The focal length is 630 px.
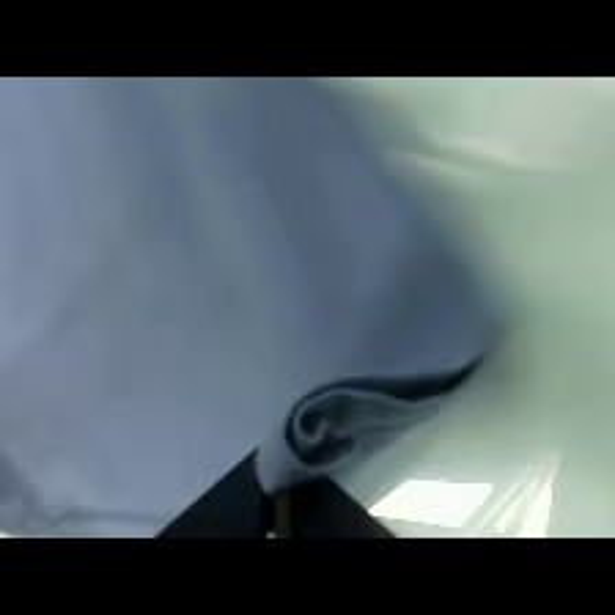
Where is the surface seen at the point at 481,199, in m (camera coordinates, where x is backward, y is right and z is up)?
(-0.143, 0.049, 0.032)

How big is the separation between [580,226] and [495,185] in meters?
0.021

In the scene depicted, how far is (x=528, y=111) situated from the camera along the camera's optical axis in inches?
5.00

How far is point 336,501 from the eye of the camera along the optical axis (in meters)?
0.149

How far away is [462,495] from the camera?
18.8cm

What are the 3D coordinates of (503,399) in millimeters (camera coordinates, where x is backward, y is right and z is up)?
(-164, 62, -15)

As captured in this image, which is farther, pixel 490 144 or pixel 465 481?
pixel 465 481

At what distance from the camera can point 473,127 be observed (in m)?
0.137

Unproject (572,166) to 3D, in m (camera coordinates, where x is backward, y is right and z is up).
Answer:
(-0.123, 0.059, 0.034)

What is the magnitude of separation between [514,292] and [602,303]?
0.067 ft

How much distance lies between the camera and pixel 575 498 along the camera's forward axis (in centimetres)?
16.2

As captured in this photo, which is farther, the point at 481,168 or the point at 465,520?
the point at 465,520

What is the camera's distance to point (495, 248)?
14.6 centimetres

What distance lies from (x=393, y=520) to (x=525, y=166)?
0.126 metres

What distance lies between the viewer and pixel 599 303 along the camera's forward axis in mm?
132

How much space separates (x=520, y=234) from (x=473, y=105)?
0.096 feet

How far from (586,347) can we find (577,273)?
0.018m

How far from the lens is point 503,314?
0.154 metres

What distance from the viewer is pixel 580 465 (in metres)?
0.156

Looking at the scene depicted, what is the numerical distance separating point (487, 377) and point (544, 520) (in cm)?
4.3
